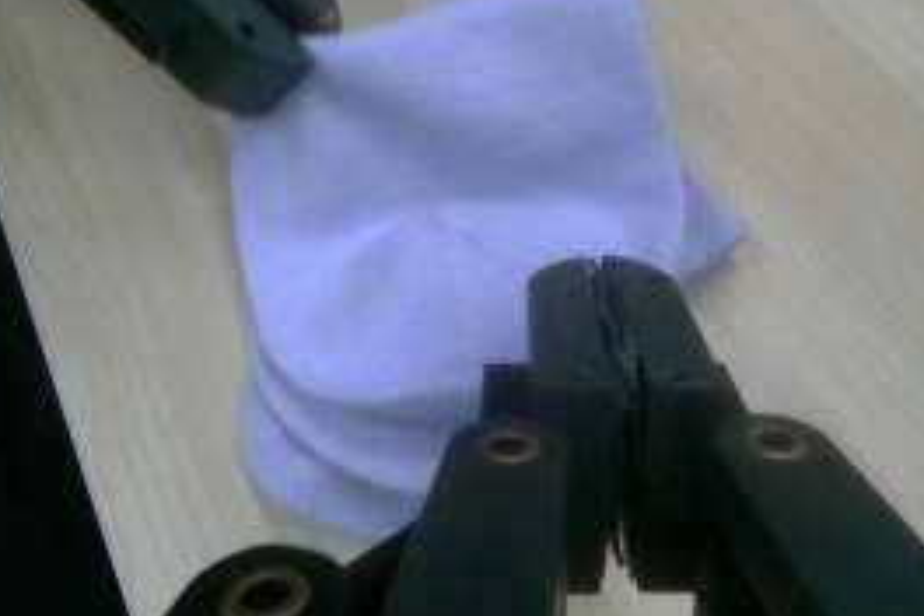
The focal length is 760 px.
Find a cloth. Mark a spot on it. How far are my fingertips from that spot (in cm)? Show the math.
Where the fingertips would meet: at (583, 328), depth ≈ 11.2 cm
Cloth: at (467, 159), depth ≈ 12.6 cm
Ahead = object depth - fingertip depth = 12.6 - 11.2 = 1.4 cm
Right of the fingertips ≈ -1.8 cm
Down from the fingertips ≈ -2.7 cm
Distance = sqrt(ahead^2 + right^2 + down^2) = sqrt(1.4^2 + (-1.8)^2 + (-2.7)^2) = 3.5 cm
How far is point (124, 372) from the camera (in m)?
0.154
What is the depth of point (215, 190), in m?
0.170
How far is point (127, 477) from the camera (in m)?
0.145
